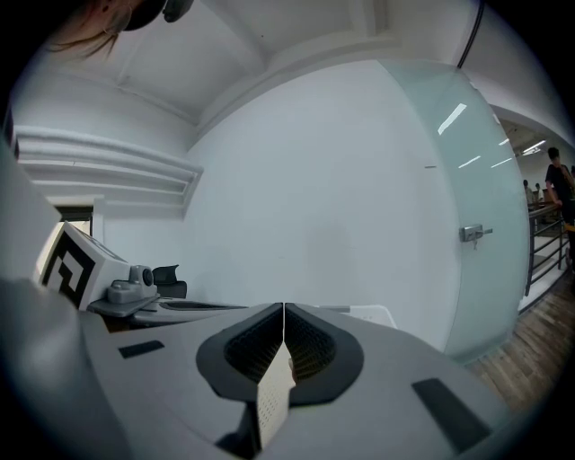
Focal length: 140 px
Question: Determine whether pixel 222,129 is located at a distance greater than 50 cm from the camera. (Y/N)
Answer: Y

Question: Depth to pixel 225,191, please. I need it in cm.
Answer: roughly 110.6 cm

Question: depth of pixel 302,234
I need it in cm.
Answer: roughly 85.8 cm

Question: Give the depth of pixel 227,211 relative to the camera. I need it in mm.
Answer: roughly 1102 mm

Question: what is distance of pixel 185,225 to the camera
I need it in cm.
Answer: roughly 139.8 cm

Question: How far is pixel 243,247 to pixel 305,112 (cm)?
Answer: roughly 113.7 cm

